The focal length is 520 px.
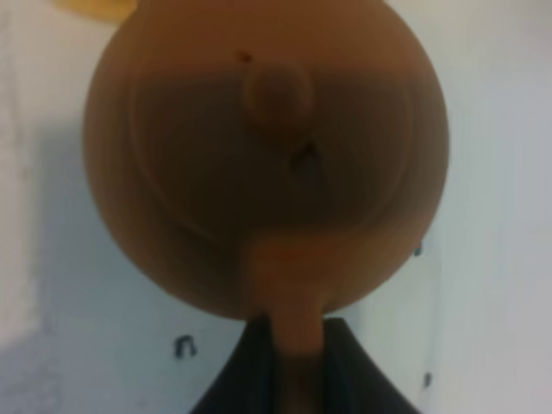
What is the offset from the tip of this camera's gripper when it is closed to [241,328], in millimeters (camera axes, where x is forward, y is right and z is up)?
(91, -17, -18)

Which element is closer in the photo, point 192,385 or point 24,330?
point 24,330

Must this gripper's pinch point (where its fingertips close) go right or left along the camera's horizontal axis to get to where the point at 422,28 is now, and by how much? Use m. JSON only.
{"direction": "right", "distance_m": 0.070}

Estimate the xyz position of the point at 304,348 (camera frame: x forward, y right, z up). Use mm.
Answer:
(104, 5, -28)

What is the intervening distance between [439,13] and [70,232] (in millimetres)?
214

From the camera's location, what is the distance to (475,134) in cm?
30.6

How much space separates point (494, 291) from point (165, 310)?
227 mm

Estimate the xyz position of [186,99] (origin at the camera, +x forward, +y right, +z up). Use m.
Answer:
(0.140, -0.024, 0.029)

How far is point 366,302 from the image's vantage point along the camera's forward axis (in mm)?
257

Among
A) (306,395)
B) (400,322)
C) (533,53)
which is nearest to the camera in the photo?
(306,395)

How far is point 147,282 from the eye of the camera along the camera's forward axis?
18.5 centimetres

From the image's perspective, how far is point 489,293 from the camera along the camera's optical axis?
329 millimetres

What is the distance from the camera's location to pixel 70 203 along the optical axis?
0.544 ft

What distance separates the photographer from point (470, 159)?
30.5 centimetres

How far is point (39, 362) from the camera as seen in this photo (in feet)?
0.54

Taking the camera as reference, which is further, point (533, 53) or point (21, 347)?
point (533, 53)

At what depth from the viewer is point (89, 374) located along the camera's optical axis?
0.17 meters

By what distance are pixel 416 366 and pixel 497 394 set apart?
3.85 inches

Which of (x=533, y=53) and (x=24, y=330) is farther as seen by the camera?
(x=533, y=53)

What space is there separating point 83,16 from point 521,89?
27.5cm

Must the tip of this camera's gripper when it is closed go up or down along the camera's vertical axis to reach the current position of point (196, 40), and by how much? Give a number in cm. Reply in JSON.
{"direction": "up", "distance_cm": 7.5}

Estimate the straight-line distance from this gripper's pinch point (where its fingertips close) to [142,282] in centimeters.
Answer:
8.0

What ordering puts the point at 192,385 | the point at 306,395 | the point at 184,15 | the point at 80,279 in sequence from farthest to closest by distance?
the point at 192,385 > the point at 80,279 > the point at 184,15 > the point at 306,395

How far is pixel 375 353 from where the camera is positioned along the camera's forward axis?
0.867ft

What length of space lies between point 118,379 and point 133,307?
25mm

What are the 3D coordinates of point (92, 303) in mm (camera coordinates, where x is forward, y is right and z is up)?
(174, -61, -31)

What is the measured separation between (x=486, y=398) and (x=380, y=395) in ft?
0.96
